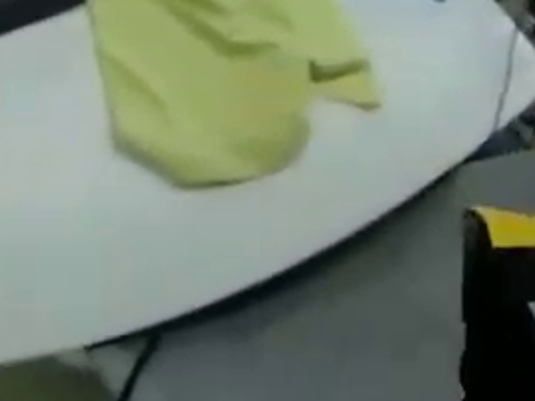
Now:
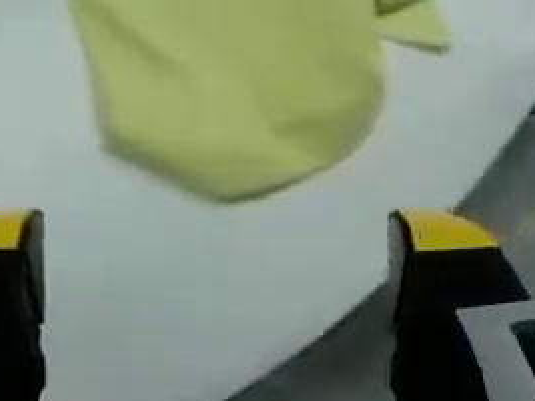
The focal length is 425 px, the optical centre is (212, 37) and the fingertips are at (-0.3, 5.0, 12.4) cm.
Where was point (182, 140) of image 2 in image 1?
[164, 149]
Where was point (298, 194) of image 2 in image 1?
[237, 191]
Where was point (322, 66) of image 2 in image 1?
[261, 113]
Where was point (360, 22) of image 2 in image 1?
[295, 85]
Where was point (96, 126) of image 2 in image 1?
[109, 136]
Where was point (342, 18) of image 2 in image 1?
[280, 82]
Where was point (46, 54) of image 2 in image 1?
[81, 90]
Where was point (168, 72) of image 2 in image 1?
[159, 108]
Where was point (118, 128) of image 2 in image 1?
[123, 138]
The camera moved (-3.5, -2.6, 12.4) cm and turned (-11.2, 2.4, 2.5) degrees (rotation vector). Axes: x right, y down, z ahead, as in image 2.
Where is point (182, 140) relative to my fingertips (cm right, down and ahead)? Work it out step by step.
Same point in image 1: (164, 149)
Lens distortion: small
With the camera's turn undone = (164, 149) rotated by (11.2, -2.4, -2.5) degrees = (151, 66)
Parallax in y = 66 − 140 = -74 px
Pixels from centre = 66 − 37 = 29 px
Depth = (focal length × move down − pixels from centre × move ahead) ÷ parallax = (425 × (-2.6) − 29 × 12.4) ÷ (-74) = (-1105 − 359.6) ÷ (-74) = -1464.6 ÷ (-74) = 19.8 cm
Right of the camera = (x − centre x) × depth ÷ focal length = (182 − 212) × 19.8 ÷ 425 = -1.4 cm
Down from the camera = (y − centre y) × depth ÷ focal length = (140 − 37) × 19.8 ÷ 425 = 4.8 cm
From the fingertips = (right, down, depth) − fingertips = (-1.4, 4.8, 19.8) − (-0.3, 5.0, 12.4) = (-1.1, -0.2, 7.4) cm
If I closed now, would that point be between the fingertips? no
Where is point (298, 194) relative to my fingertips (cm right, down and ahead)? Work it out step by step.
Same point in image 1: (237, 191)
Lens distortion: large, but it mostly cancels out here
With the camera's turn undone = (237, 191) rotated by (11.2, -2.4, -2.5) degrees = (223, 101)
Parallax in y = 101 − 194 = -93 px
Pixels from centre = 101 − 37 = 64 px
Depth = (focal length × move down − pixels from centre × move ahead) ÷ parallax = (425 × (-2.6) − 64 × 12.4) ÷ (-93) = (-1105 − 793.6) ÷ (-93) = -1898.6 ÷ (-93) = 20.4 cm
Right of the camera ≈ 4.4 cm
Down from the camera ≈ 8.0 cm
From the fingertips = (right, down, depth) − fingertips = (4.4, 8.0, 20.4) − (-0.3, 5.0, 12.4) = (4.7, 3.0, 8.0) cm
If I closed now, would that point be between the fingertips? no
